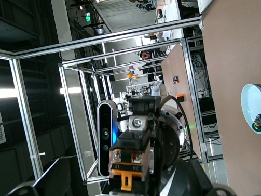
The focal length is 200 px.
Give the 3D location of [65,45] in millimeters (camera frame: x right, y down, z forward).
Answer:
(-408, -336, 1283)

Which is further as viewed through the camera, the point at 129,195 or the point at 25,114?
the point at 25,114

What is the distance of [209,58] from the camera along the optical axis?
1.15 m

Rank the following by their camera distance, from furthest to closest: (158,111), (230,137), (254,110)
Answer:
(230,137) > (254,110) > (158,111)

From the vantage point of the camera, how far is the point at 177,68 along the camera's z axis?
7.772ft

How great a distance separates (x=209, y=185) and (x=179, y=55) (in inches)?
83.28

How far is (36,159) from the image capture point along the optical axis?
1311mm

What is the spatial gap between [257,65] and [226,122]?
1.612ft

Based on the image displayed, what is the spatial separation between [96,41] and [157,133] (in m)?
1.10

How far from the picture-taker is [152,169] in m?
0.27

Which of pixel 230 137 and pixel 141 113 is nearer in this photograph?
pixel 141 113

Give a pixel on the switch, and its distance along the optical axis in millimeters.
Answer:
(130, 164), 217 millimeters

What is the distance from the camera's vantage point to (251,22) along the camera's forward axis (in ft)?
2.15

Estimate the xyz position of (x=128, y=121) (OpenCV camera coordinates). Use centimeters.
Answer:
(-0.3, 3.2, 28.0)

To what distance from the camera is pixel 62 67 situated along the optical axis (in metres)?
2.00

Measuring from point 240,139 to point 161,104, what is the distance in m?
0.78

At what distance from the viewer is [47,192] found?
0.12 metres

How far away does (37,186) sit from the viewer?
11.8 centimetres
